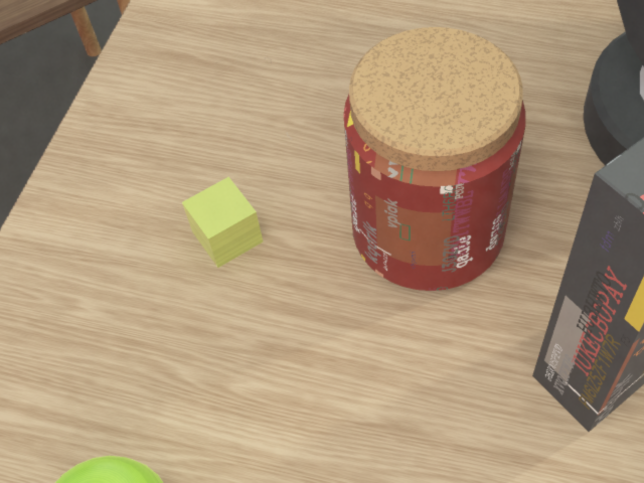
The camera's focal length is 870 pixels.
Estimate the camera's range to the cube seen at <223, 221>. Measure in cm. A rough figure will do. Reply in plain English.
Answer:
Close to 49 cm.
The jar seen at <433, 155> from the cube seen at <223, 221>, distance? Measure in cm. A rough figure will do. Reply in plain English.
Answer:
Best guess: 15 cm.
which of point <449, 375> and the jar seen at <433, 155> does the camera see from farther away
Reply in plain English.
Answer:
It would be point <449, 375>.
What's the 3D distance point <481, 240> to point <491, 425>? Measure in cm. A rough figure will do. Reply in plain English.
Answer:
Estimated: 10 cm.
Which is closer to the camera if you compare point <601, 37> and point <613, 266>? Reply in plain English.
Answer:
It's point <613, 266>.
